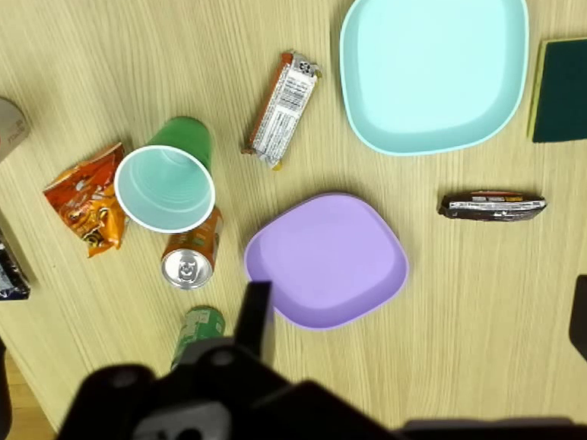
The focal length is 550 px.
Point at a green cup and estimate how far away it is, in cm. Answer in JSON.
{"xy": [163, 180], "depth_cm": 59.7}
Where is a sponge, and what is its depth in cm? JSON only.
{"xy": [572, 58], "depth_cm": 57.2}
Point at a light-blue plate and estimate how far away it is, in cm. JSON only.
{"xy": [433, 28], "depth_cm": 56.3}
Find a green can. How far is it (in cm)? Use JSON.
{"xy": [204, 324], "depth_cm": 72.2}
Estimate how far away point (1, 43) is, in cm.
55.6
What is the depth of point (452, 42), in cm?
57.1
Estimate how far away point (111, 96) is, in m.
0.589
